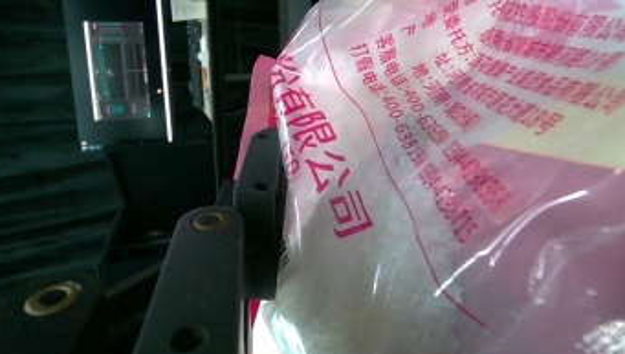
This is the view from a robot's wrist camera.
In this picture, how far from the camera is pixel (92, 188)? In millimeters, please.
About 1837 mm.
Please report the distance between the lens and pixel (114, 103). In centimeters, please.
About 154.3 cm.
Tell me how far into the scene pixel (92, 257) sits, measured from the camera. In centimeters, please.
About 190.9 cm.
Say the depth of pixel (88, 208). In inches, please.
About 73.0 in.
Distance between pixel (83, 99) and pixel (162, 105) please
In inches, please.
About 11.5 in.
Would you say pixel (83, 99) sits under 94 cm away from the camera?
Nope.
